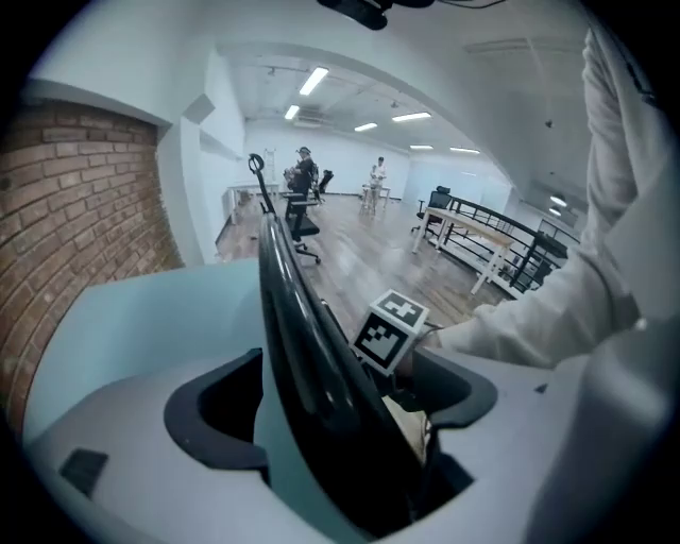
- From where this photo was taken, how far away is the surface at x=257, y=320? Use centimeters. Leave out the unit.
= 27.5
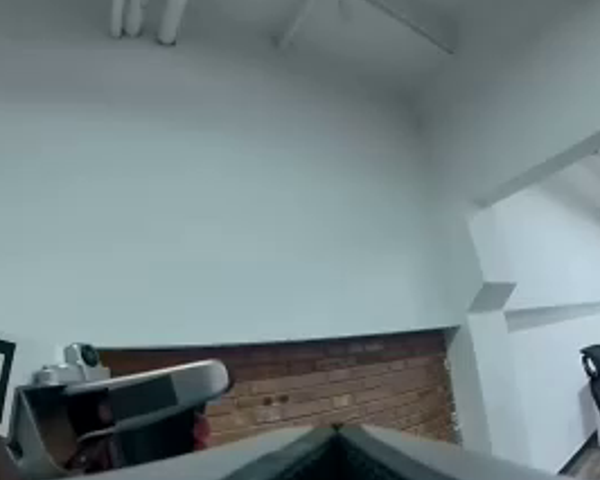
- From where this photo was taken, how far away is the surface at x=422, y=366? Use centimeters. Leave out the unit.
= 176.4
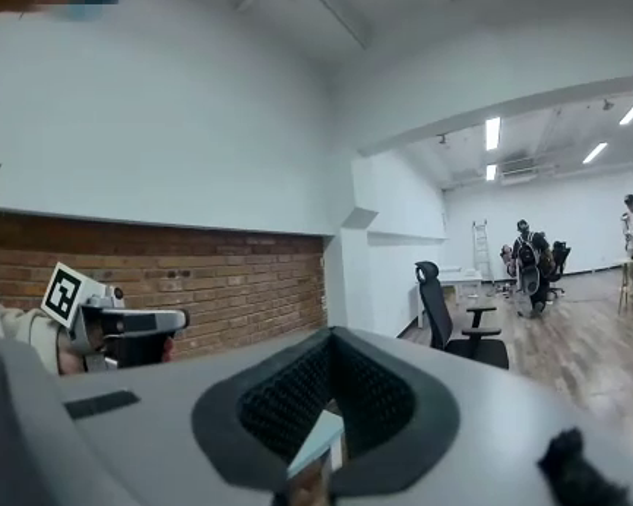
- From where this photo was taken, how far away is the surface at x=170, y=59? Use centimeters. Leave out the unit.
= 80.6
